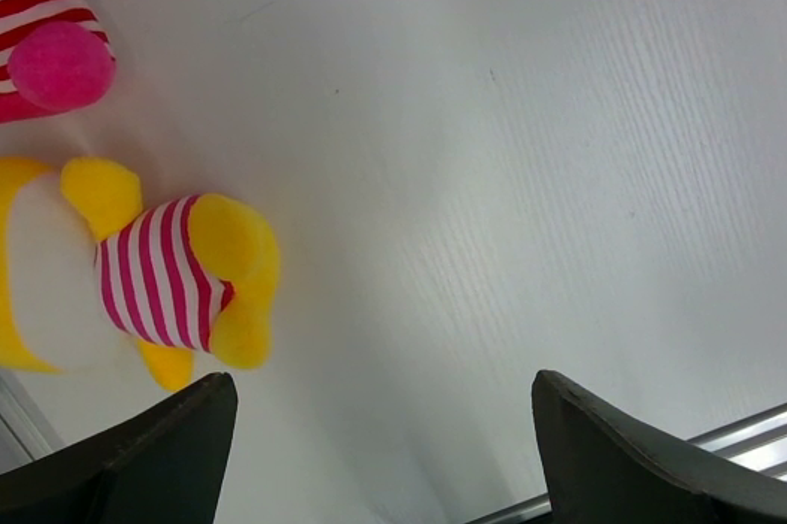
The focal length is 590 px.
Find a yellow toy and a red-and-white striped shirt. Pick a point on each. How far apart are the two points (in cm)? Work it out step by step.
Yellow toy: at (50, 260), depth ≈ 27.8 cm
Red-and-white striped shirt: at (159, 296), depth ≈ 29.2 cm
Gap in the image plane ≈ 5.1 cm
Depth gap = 29.2 − 27.8 = 1.4 cm
Straight-line distance = √(gap in the image plane² + depth gap²) = √(5.1² + 1.4²) = 5.3 cm
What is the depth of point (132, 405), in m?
0.386
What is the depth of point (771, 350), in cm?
37.6
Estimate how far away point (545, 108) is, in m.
0.326
